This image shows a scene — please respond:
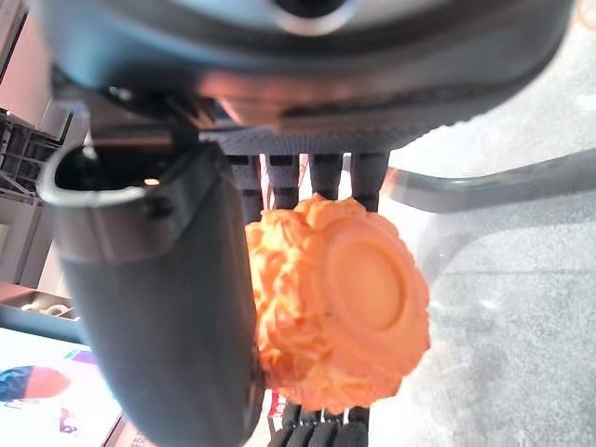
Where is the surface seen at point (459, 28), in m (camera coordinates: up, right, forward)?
(0.029, 0.024, 0.040)

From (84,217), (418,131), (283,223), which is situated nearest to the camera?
(84,217)

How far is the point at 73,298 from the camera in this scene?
1.44 inches

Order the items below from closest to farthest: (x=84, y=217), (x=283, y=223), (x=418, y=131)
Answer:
(x=84, y=217)
(x=418, y=131)
(x=283, y=223)

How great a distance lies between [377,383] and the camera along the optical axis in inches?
3.37

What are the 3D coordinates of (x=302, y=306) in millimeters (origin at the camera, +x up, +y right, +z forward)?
(-19, 2, 74)

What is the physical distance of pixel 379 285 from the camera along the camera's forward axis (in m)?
0.087

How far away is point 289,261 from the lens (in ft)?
0.260

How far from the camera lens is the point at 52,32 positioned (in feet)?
0.112

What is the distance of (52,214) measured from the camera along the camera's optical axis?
3.6cm

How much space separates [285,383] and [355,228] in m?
0.049

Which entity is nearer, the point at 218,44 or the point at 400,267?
the point at 218,44

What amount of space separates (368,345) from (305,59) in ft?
0.238

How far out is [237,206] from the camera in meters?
0.051

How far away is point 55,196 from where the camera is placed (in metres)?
0.036

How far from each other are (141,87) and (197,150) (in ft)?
0.041

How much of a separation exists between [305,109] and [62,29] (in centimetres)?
3.4

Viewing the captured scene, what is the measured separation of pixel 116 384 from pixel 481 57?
3.11 inches

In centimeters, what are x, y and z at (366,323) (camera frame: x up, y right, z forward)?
(-2.6, 2.0, 8.1)

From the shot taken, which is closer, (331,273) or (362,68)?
(362,68)

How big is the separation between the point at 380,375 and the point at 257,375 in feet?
0.124

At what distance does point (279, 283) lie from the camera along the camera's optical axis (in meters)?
0.078
